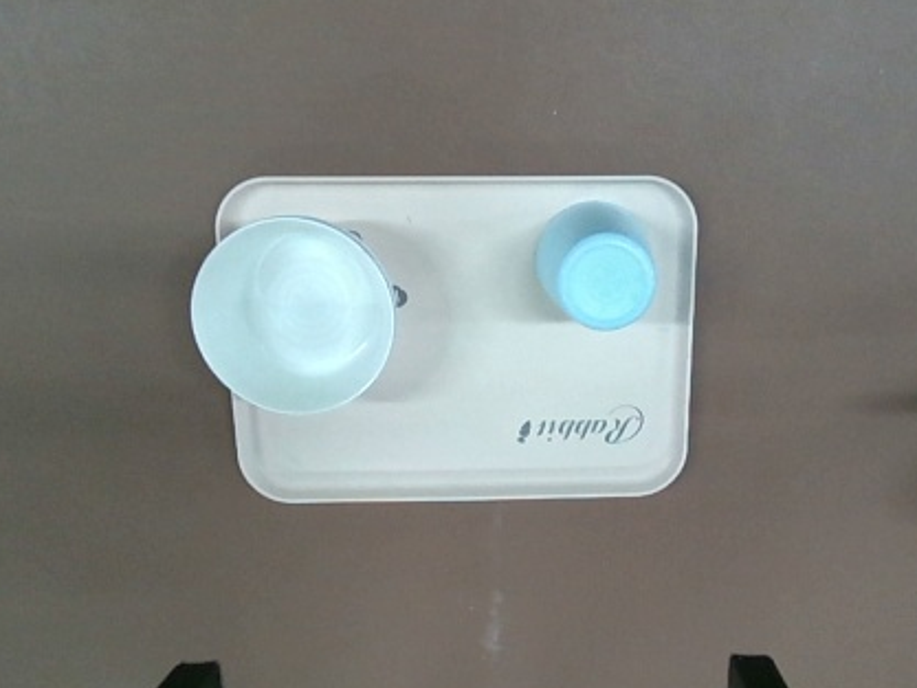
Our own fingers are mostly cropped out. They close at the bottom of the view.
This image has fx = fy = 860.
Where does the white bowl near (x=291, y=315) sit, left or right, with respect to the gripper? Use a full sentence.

With respect to the fingers, the white bowl near (x=291, y=315) is located on the left.

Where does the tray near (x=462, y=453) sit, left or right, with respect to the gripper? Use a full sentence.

With respect to the fingers, the tray near (x=462, y=453) is located on the left.

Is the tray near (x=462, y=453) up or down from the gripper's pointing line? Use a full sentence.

To aim directly at the tray near (x=462, y=453), the end effector must shift, in its own frame, down.

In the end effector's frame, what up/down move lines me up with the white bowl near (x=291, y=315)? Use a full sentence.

In the gripper's own frame, the vertical correction needed to align with the white bowl near (x=291, y=315) is 5.2 cm up.

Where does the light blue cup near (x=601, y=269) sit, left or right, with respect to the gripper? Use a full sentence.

With respect to the fingers, the light blue cup near (x=601, y=269) is located on the right.

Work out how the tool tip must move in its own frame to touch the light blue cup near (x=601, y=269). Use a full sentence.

Using the gripper's own axes, the move from the fingertips to the light blue cup near (x=601, y=269) is 4.7 cm right, 8.1 cm up and 31.5 cm forward.

